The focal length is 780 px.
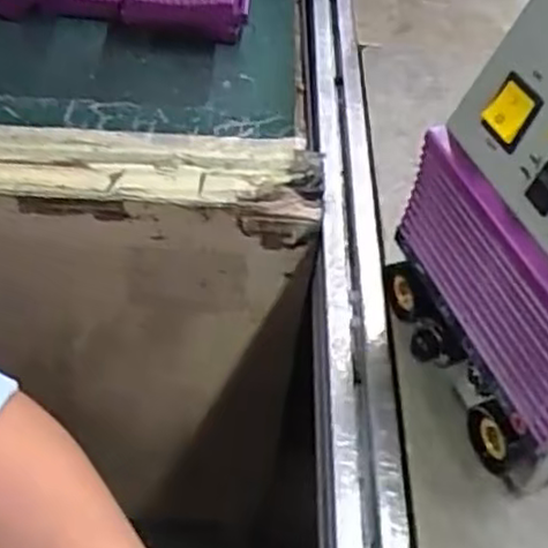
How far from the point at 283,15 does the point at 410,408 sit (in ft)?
1.280

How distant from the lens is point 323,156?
0.602 meters

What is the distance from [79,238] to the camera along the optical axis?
58.2 cm

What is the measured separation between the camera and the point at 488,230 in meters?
0.381

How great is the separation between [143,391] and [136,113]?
27.6cm

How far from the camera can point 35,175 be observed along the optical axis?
1.816 feet

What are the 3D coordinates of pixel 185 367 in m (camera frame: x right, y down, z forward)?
(-0.080, 0.083, 0.717)

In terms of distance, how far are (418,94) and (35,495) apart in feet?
1.566

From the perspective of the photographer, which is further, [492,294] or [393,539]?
[393,539]

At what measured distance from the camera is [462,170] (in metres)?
0.391

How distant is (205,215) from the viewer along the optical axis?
562 millimetres

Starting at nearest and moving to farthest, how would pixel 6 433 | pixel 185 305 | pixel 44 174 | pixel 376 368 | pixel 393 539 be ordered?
1. pixel 6 433
2. pixel 393 539
3. pixel 376 368
4. pixel 44 174
5. pixel 185 305

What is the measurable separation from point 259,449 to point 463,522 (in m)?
0.483

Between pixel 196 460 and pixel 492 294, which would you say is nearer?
pixel 492 294

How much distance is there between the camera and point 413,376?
0.490m

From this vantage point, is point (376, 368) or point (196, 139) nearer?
point (376, 368)

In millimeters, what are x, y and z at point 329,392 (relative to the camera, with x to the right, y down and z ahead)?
(34, 72, 487)

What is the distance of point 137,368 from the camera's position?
72.4 cm

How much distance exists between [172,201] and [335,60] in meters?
0.253

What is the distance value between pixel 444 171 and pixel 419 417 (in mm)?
156

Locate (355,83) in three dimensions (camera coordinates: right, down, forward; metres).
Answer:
(0.074, -0.171, 0.692)

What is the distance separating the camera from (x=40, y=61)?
0.653m

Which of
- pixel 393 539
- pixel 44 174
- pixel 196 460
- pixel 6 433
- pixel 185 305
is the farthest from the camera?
pixel 196 460
